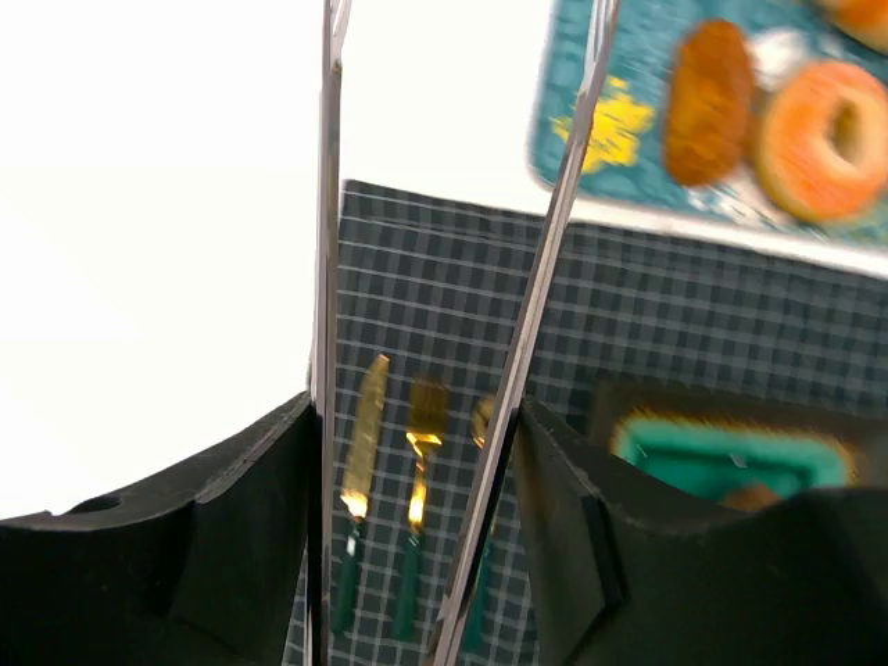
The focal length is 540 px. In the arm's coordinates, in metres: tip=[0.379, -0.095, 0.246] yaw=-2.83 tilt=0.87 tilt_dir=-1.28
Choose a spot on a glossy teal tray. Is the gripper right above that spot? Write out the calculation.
Glossy teal tray: pixel (787, 33)
Going straight down, the gripper lands at: (422, 363)
Offset right in the image ≈ 0.238 m
Offset up in the image ≈ 0.217 m
Image right, in the arm's axes = (cos(yaw), sin(yaw)) = (cos(-2.83), sin(-2.83)) = (-0.952, -0.307)
Image up, in the arm's axes = (-sin(yaw), cos(yaw)) = (0.307, -0.952)
Move = offset right × image right + offset up × image up = 0.238 × (-0.952, -0.307) + 0.217 × (0.307, -0.952) = (-0.160, -0.280) m
New position = tip + move = (0.379, -0.095) + (-0.160, -0.280) = (0.219, -0.375) m
Distance to move = √((-0.160)² + (-0.280)²) = 0.322 m
Lined up (within 0.02 m)? 0.322 ≥ 0.02, so no
